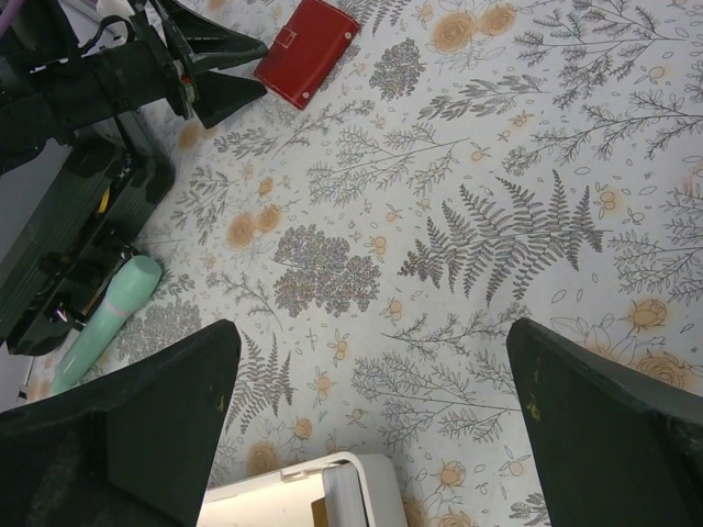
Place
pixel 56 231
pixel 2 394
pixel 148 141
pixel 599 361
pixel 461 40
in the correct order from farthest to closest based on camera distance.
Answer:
pixel 2 394, pixel 148 141, pixel 56 231, pixel 461 40, pixel 599 361

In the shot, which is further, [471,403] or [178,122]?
[178,122]

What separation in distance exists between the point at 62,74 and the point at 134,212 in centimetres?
19.9

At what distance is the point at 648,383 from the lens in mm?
86

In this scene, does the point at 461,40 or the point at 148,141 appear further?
the point at 148,141

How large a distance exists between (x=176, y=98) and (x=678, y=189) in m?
0.446

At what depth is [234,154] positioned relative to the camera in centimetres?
55.7

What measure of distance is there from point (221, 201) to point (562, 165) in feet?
1.209

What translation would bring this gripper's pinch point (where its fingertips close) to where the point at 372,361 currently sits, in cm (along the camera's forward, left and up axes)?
(24.4, -1.1, -6.2)

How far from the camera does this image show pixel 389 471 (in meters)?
0.341

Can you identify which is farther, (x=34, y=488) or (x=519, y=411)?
(x=519, y=411)

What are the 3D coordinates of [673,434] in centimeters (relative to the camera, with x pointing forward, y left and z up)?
(6.4, -4.6, -2.4)

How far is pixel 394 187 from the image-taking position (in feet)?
1.379

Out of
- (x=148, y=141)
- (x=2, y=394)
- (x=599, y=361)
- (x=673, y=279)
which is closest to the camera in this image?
(x=599, y=361)

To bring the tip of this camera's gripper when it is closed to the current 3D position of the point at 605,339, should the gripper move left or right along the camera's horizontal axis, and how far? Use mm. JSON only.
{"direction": "right", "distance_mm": 159}

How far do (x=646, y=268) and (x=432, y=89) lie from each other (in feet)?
0.769

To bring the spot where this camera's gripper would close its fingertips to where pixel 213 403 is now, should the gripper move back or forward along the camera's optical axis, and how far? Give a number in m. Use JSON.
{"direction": "back", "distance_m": 0.021}

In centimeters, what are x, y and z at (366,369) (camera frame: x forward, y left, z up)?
(39.5, -1.3, -8.8)

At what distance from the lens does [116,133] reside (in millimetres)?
568

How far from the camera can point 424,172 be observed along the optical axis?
1.334 ft

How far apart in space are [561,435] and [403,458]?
0.913 ft

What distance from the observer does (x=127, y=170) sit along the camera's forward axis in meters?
0.569

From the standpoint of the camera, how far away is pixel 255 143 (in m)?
0.541

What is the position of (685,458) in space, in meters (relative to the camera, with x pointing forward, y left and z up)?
(0.061, -0.046, -0.027)

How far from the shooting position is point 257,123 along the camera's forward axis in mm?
545

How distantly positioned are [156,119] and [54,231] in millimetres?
210

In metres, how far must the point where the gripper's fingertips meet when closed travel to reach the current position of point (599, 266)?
0.229
